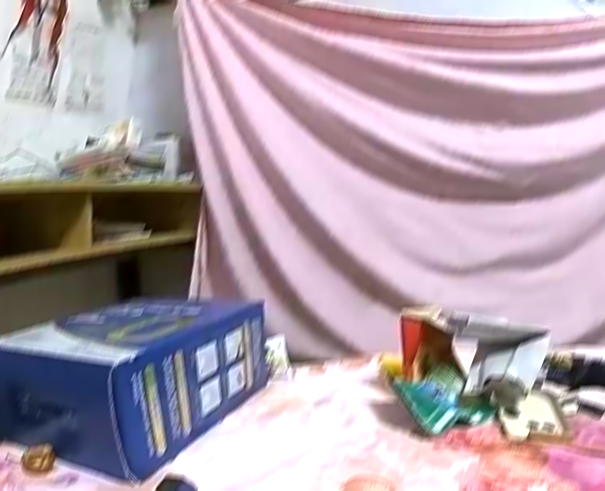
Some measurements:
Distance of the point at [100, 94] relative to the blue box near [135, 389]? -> About 141.1 cm.
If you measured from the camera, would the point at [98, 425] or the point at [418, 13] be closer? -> The point at [98, 425].
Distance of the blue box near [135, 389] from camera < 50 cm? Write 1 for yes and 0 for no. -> 1
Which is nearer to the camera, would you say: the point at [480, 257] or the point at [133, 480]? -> The point at [133, 480].
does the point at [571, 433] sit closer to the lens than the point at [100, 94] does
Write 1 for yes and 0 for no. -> 1
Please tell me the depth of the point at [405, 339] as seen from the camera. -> About 38.7 cm.
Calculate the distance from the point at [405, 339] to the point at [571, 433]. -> About 14.9 cm.
